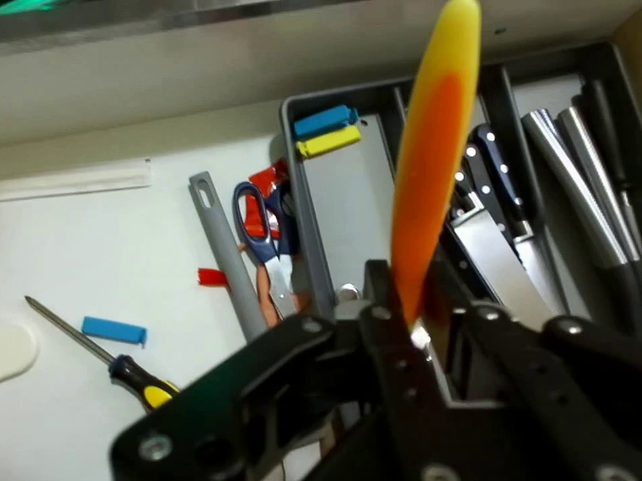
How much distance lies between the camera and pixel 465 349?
0.125 m

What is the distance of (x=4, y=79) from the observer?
0.357 metres

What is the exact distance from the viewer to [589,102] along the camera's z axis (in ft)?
1.592

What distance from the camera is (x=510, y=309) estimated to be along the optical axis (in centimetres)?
44.8

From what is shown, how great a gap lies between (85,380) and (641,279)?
50.9cm

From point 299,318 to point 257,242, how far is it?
0.337 metres

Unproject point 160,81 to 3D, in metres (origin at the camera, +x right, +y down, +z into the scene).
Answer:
(-0.134, -0.133, 0.409)

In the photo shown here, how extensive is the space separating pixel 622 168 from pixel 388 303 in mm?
443

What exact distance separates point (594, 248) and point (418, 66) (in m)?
0.236

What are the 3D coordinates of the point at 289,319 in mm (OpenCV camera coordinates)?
(-8, 20, 124)

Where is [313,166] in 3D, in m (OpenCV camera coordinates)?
(-0.008, -0.071, 0.469)

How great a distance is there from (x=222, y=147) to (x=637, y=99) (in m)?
0.402

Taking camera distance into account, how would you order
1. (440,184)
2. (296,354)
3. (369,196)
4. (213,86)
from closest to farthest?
1. (296,354)
2. (440,184)
3. (213,86)
4. (369,196)

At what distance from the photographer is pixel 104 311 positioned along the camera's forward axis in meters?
0.450

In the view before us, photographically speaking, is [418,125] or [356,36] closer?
[418,125]

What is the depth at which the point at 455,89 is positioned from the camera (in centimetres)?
11.6

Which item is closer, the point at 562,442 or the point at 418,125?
the point at 562,442

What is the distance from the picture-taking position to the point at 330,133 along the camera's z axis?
1.520ft

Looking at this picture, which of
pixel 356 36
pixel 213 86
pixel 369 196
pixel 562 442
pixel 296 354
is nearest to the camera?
pixel 562 442

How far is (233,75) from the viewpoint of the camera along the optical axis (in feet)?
1.382

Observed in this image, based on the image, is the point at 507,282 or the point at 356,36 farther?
the point at 507,282

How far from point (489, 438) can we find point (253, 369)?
4.7cm

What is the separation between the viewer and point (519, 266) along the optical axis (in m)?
0.459
